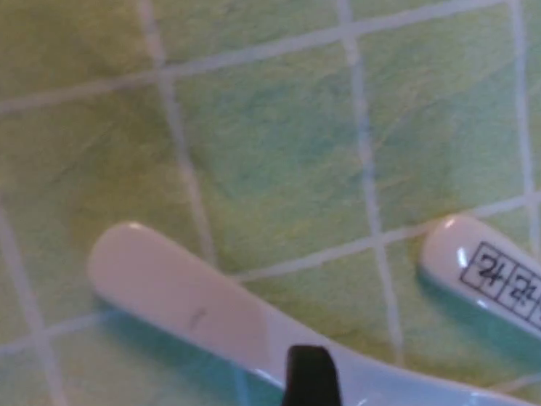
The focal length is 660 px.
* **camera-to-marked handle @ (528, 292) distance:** 15.7 cm.
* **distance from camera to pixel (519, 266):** 15.6 cm.
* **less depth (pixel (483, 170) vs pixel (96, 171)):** Pixel (96, 171).
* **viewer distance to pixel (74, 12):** 12.6 cm.
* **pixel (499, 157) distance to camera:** 15.9 cm.
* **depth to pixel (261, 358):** 13.8 cm.
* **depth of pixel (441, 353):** 16.3 cm.
